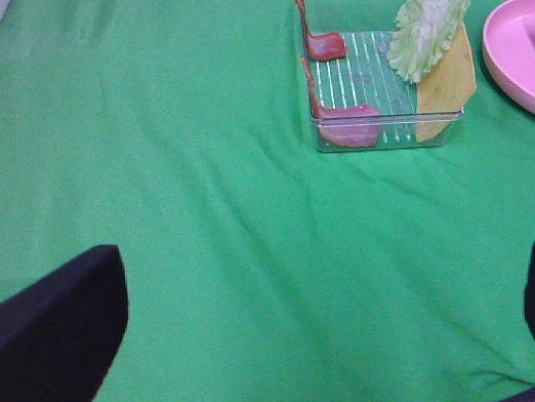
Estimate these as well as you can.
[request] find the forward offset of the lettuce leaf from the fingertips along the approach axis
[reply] 0.397 m
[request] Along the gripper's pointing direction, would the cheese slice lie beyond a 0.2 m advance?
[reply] Yes
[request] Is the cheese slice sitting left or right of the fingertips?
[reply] Right
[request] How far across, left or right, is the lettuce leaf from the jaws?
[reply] Right: 0.113 m
